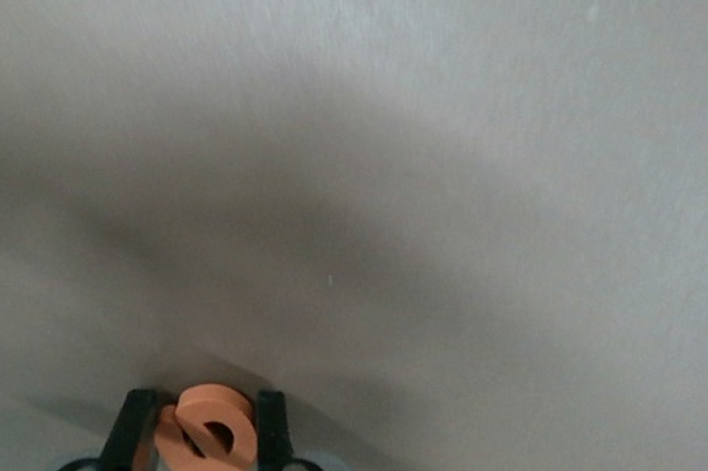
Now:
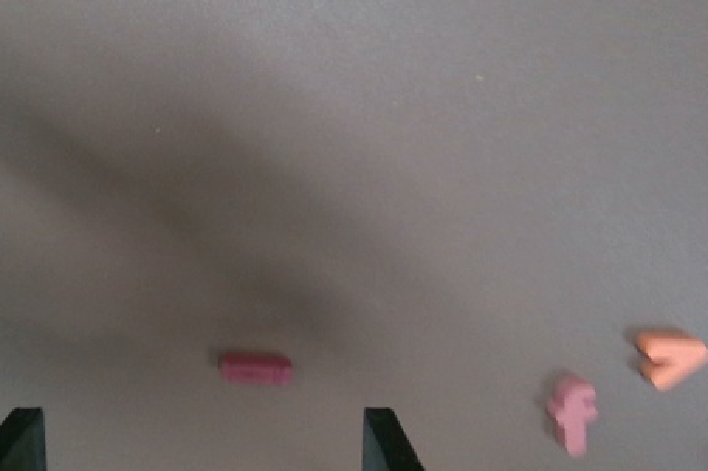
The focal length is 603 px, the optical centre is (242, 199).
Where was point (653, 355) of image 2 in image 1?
out of view
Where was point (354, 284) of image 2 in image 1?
[629, 461]
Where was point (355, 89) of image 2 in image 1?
[620, 185]
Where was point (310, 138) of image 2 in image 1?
[555, 263]
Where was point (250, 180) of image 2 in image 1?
[468, 330]
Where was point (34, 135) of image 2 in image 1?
[157, 298]
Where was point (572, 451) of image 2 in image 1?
out of view
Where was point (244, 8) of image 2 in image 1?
[447, 90]
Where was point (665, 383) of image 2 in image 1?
out of view
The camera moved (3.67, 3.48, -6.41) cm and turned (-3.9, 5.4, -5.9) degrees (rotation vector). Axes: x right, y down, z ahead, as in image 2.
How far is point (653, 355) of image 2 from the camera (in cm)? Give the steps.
Match in image 1: out of view, so can't triangulate
Depth by eye ~ 24.5 cm
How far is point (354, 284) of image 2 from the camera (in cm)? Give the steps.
Match in image 1: (629, 461)
Lens distortion: small
Corrected for the turn = (629, 461) rotated by (3.9, -5.4, 5.9) degrees = (520, 434)
Disparity in x = 520 - 354 = 166 px
Pixels from centre = 520 - 242 = 278 px
Depth = (focal length * move right - pixels from centre * move ahead) / disparity = (603 * 3.67 - 278 * (-6.41)) / 166 = (2213.01 - (-1781.98)) / 166 = 3994.99 / 166 = 24.1 cm
